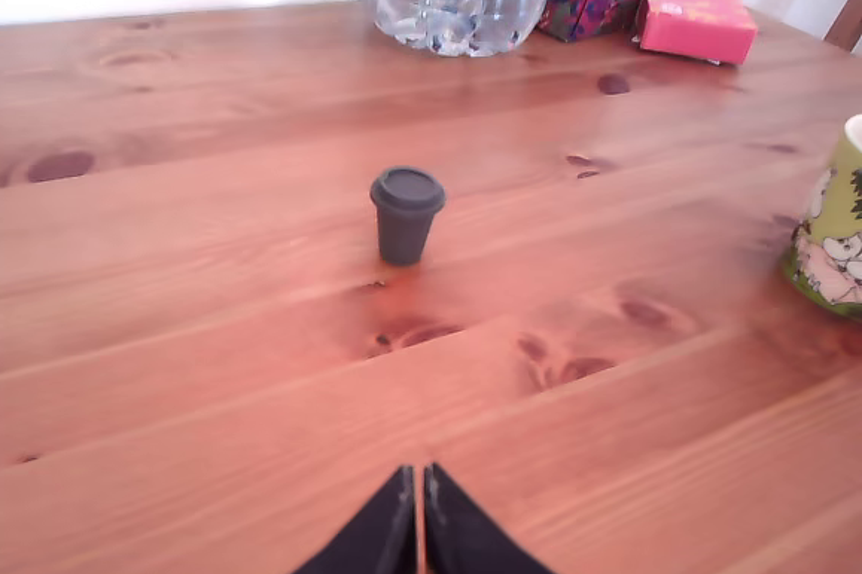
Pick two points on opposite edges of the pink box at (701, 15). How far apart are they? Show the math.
True size ≈ 9.6 cm
Edges: (641, 6), (755, 23)
Apparent size = √((755 − 641)² + (23 − 6)²) = 115 px
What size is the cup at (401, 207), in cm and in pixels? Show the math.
True size ≈ 4.6 cm
Edges: (381, 256), (418, 170)
Apparent size = √((418 − 381)² + (256 − 170)²) = 94 px
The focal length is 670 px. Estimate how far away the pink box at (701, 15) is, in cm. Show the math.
Distance from the camera = focal length × true size ÷ apparent size = 670 × 9.6 ÷ 115 = 55.9 cm
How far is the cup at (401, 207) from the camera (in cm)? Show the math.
Distance from the camera = focal length × true size ÷ apparent size = 670 × 4.6 ÷ 94 = 32.8 cm
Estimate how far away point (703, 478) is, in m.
0.263
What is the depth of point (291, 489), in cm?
24.2
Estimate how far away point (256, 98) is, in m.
0.461
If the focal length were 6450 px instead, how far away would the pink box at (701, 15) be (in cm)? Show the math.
Distance from the camera = focal length × true size ÷ apparent size = 6450 × 9.6 ÷ 115 = 538.4 cm
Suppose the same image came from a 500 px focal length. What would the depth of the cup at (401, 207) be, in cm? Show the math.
Distance from the camera = focal length × true size ÷ apparent size = 500 × 4.6 ÷ 94 = 24.5 cm
